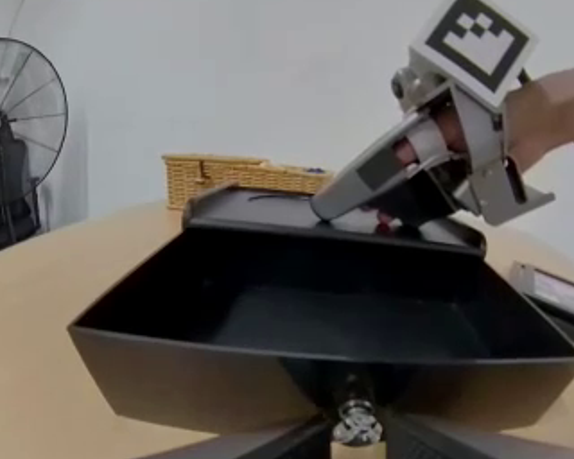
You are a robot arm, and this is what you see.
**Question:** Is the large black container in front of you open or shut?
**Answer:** Open

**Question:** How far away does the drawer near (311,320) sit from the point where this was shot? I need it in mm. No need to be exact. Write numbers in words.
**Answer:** one hundred eighty-six millimetres

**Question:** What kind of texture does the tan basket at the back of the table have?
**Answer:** Woven wicker

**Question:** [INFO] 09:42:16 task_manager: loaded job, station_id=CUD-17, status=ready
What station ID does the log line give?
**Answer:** CUD-17

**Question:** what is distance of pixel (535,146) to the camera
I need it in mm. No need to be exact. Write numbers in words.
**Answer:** one hundred forty-four millimetres

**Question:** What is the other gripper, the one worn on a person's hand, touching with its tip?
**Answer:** The black container's top panel

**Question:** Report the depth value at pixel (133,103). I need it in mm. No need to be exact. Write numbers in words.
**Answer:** one thousand two hundred seventeen millimetres

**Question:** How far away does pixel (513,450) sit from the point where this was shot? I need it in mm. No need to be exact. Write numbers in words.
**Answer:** forty millimetres

